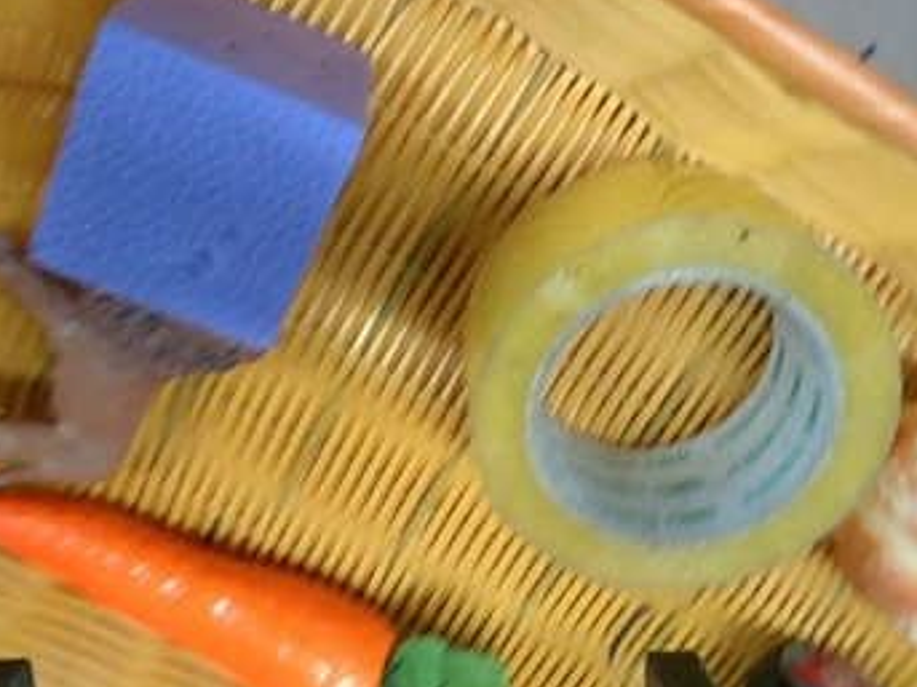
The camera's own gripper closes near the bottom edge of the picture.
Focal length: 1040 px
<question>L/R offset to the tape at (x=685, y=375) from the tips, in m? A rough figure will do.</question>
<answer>right by 0.10 m</answer>
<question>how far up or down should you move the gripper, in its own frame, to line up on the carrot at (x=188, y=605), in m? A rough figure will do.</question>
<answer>down by 0.05 m</answer>
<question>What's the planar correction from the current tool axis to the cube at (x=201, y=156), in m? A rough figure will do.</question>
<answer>left by 0.03 m / up by 0.08 m</answer>
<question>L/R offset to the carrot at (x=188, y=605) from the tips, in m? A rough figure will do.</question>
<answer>left by 0.06 m</answer>
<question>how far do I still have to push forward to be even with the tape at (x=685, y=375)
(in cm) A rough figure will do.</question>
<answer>16 cm</answer>
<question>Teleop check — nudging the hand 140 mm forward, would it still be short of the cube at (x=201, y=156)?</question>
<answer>no</answer>
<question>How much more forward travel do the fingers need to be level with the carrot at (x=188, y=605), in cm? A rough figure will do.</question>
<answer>15 cm</answer>
